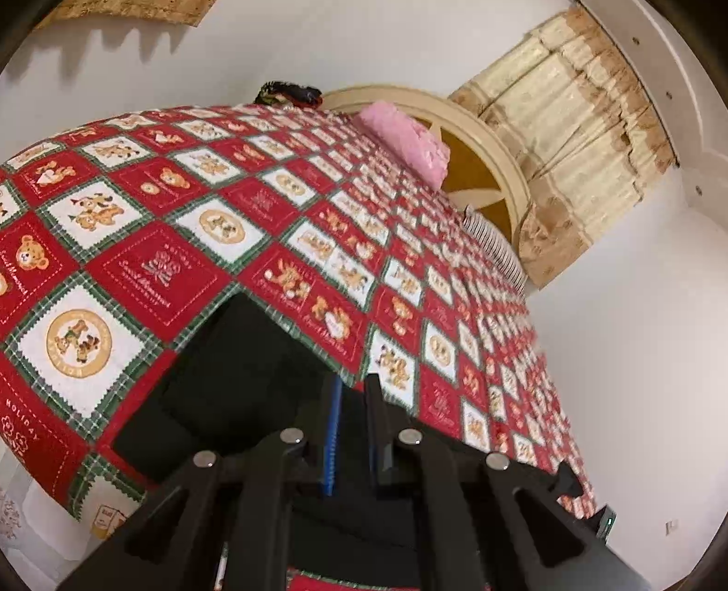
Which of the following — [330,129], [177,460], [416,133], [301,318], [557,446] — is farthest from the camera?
[416,133]

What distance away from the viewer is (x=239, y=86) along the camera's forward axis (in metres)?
1.283

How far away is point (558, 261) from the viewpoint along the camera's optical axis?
1.735 m

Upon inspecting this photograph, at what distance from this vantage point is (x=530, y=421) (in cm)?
51.1

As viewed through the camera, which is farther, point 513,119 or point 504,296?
point 513,119

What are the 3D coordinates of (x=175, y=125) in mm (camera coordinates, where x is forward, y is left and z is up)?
(317, 293, 277)

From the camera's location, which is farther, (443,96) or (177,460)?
(443,96)

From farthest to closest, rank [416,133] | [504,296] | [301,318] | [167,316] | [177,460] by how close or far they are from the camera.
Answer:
[416,133], [504,296], [301,318], [167,316], [177,460]

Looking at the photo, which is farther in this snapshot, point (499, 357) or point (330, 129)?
point (330, 129)

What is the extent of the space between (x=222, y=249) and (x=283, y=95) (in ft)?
4.616

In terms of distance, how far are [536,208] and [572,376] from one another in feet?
3.996

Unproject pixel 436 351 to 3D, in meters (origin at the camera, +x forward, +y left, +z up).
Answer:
(0.410, -0.108, -0.083)

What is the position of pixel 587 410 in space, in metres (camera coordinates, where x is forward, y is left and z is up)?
(1.336, -1.501, -0.735)

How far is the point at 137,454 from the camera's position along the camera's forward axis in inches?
3.80

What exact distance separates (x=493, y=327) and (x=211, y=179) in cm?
71.7

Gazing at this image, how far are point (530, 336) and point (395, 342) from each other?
1013 mm

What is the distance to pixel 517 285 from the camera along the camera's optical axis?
154.1 centimetres

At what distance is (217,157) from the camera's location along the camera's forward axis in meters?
0.331

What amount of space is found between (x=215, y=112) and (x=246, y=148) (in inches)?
7.57

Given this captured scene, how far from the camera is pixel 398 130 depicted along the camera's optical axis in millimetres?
1201

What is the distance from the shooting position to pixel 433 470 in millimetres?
61

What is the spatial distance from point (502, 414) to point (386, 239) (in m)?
0.394

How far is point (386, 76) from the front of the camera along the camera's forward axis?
135.5 cm
